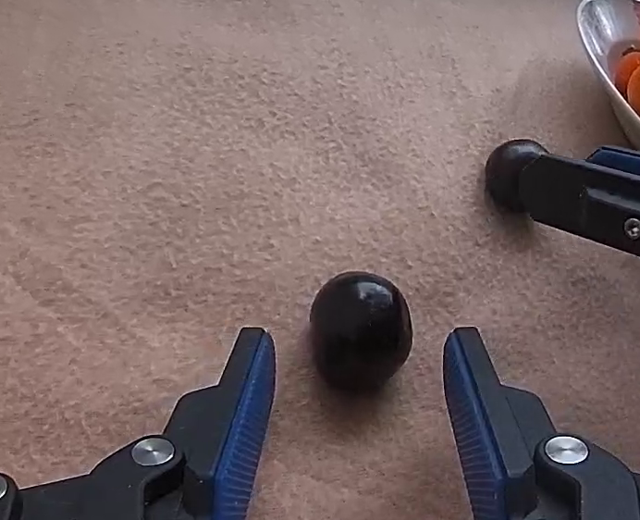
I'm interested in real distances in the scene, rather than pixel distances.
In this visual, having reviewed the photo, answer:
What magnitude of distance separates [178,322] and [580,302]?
12.0cm

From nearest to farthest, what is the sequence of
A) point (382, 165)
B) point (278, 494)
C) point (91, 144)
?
point (278, 494), point (91, 144), point (382, 165)

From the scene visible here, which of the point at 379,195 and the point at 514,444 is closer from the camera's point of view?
the point at 514,444

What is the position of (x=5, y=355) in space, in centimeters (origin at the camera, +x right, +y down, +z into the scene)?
(-7.4, 2.4, 11.8)

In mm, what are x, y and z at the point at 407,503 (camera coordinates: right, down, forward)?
(19, 55, 118)

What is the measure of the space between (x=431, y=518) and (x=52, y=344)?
95 millimetres

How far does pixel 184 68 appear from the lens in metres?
0.19

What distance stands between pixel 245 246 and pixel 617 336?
0.12 meters

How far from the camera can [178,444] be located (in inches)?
3.37

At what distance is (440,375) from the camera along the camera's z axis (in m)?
0.14

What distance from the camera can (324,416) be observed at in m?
0.13

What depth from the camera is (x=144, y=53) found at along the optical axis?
0.621ft

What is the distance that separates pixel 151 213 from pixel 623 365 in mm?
146

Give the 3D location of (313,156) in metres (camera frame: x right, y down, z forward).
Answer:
(-0.002, -0.033, 0.179)

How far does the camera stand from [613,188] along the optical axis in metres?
0.13

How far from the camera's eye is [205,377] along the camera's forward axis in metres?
0.13

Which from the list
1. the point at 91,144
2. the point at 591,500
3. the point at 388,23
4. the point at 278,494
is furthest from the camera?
the point at 388,23

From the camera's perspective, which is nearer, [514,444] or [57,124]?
[514,444]

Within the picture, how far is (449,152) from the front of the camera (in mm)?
191

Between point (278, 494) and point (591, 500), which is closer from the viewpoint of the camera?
point (591, 500)

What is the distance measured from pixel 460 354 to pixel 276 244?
0.217 feet

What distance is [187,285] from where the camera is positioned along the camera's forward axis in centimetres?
14.3

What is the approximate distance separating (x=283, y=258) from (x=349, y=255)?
0.062ft
